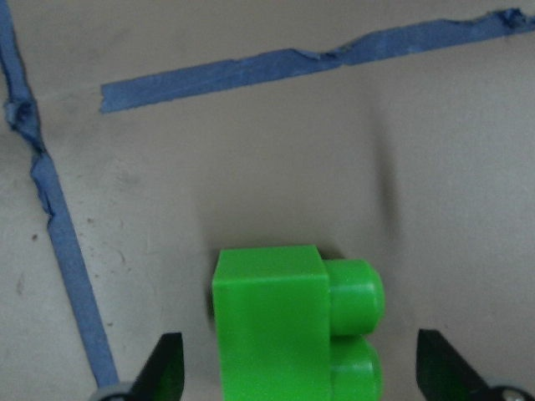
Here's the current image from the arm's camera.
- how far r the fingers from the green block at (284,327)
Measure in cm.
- The fingertips are 3.7 cm from the green block at (284,327).
